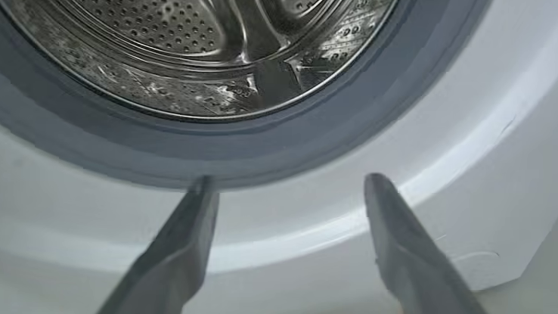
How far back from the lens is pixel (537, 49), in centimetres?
It's 26.5 cm away.
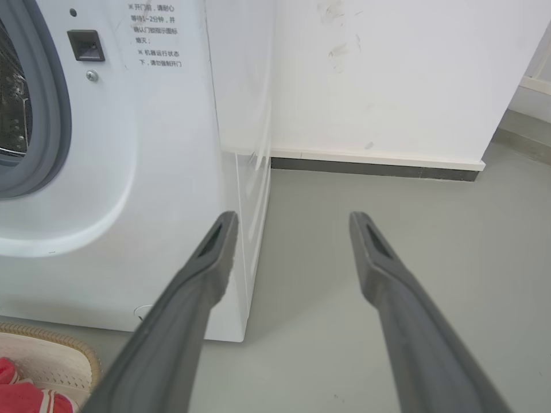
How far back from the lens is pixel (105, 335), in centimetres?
It's 51.9 cm away.
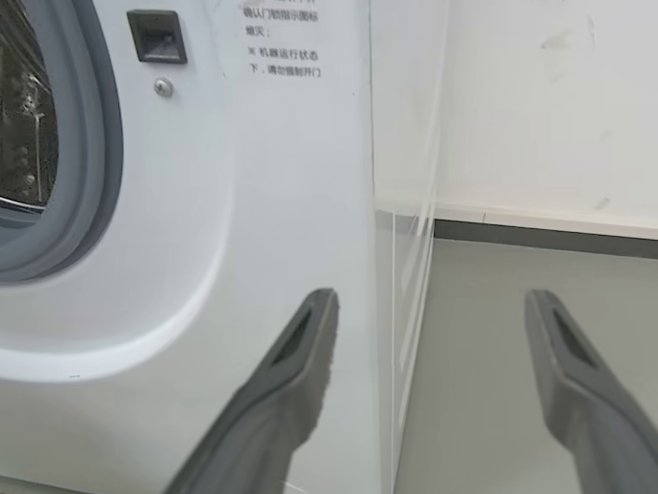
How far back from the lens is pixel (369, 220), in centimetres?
It's 24.0 cm away.
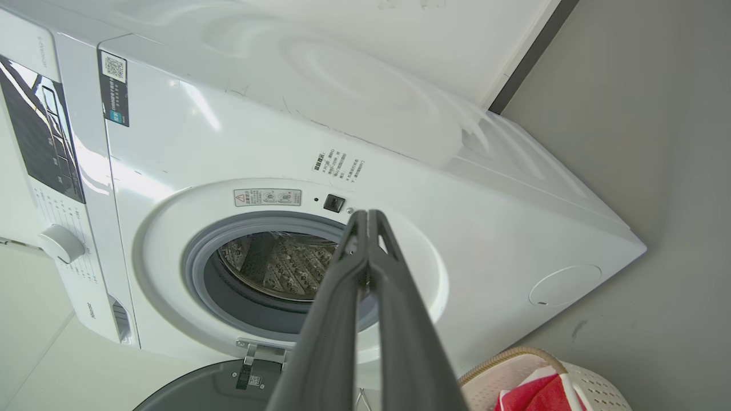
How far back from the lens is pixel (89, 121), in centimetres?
It's 26.7 cm away.
